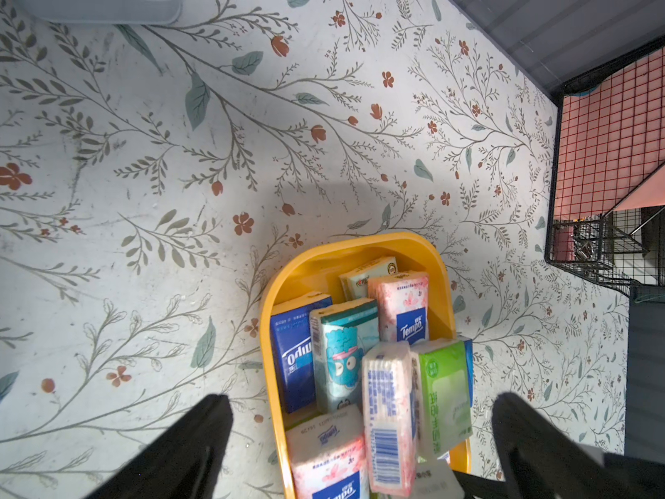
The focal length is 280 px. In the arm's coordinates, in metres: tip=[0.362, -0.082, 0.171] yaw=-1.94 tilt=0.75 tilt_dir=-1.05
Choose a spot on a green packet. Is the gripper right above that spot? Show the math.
Green packet: pixel (439, 357)
Where the gripper would land: (272, 340)
Offset right in the image ~ 0.107 m
Offset up in the image ~ -0.013 m
Image right, in the arm's axes = (cos(yaw), sin(yaw)) = (cos(-1.94), sin(-1.94)) = (-0.361, -0.933)
Image up, in the arm's axes = (-sin(yaw), cos(yaw)) = (0.933, -0.361)
Move = offset right * image right + offset up * image up = 0.107 * (-0.361, -0.933) + (-0.013) * (0.933, -0.361) = (-0.051, -0.095) m
Goal = tip + move = (0.362, -0.082) + (-0.051, -0.095) = (0.311, -0.177) m
Length of the move = sqrt((-0.051)**2 + (-0.095)**2) = 0.108 m
Lined up (within 0.02 m)? 0.108 >= 0.02, so no
